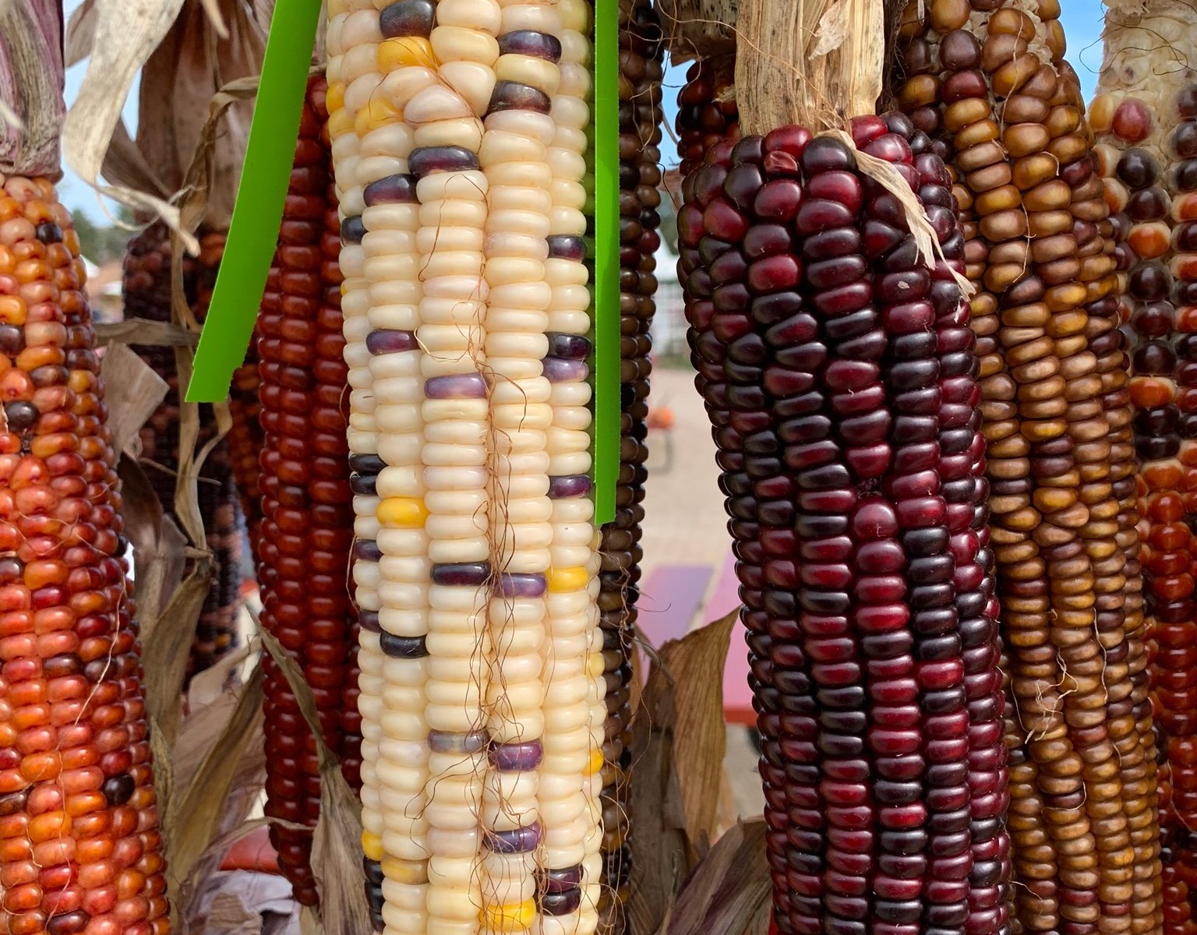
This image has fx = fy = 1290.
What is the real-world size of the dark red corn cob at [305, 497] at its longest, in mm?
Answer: 169 mm.
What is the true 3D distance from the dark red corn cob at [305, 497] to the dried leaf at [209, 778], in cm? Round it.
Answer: 8 cm.
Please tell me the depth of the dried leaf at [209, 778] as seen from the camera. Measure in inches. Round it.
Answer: 12 in.
